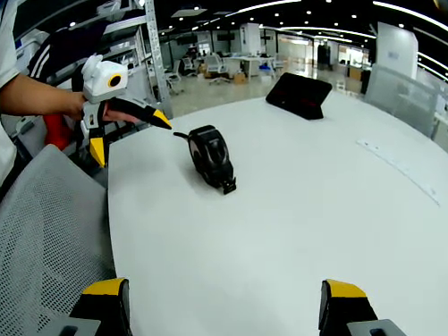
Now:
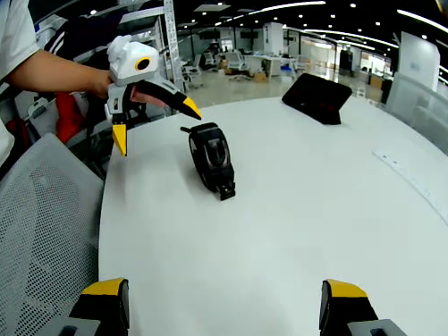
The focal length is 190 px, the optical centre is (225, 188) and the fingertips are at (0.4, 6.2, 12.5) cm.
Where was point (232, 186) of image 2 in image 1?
[233, 180]
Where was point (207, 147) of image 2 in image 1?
[208, 147]
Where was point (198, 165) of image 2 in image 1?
[198, 165]
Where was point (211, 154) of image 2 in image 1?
[212, 153]
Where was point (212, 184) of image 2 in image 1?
[214, 180]
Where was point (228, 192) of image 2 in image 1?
[230, 186]
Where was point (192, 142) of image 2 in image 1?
[193, 144]
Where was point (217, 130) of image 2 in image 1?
[215, 132]
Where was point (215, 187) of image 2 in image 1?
[217, 182]
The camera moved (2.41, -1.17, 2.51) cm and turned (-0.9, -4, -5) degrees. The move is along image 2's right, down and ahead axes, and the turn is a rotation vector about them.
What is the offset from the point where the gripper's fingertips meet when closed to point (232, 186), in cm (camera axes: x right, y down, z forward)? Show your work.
Match in image 1: (233, 180)
Lens distortion: small
Without the rotation = (233, 180) rotated by (0.9, 4, 5) degrees = (247, 178)
Shift in x = 247 − 232 = 15 px
Pixels from centre = 247 − 225 = 22 px
Depth = (focal length × move right − pixels from centre × move ahead) ÷ shift = (190 × 2.41 − 22 × 2.51) ÷ 15 = (457.9 − 55.22) ÷ 15 = 402.68 ÷ 15 = 26.8 cm
Right of the camera = (x − centre x) × depth ÷ focal length = (232 − 225) × 26.8 ÷ 190 = 1.0 cm
Down from the camera = (y − centre y) × depth ÷ focal length = (186 − 188) × 26.8 ÷ 190 = -0.3 cm
Offset = (right, down, depth) − fingertips = (1.0, -0.3, 26.8) − (0.4, 6.2, 12.5) = (0.6, -6.5, 14.3) cm
If I closed now, would that point be between the fingertips? no
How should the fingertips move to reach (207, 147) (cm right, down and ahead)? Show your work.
Match in image 1: (208, 147)
Lens distortion: small
Without the rotation = (208, 147) rotated by (0.9, 4, 5) degrees = (225, 143)
Shift in x = 225 − 207 = 18 px
Pixels from centre = 225 − 225 = 0 px
Depth = (focal length × move right − pixels from centre × move ahead) ÷ shift = (190 × 2.41 − 0 × 2.51) ÷ 18 = (457.9 − 0) ÷ 18 = 457.9 ÷ 18 = 25.4 cm
Right of the camera ≈ -2.5 cm
Down from the camera ≈ -5.6 cm
Offset = (right, down, depth) − fingertips = (-2.5, -5.6, 25.4) − (0.4, 6.2, 12.5) = (-2.9, -11.8, 12.9) cm
If I closed now, would that point be between the fingertips? no
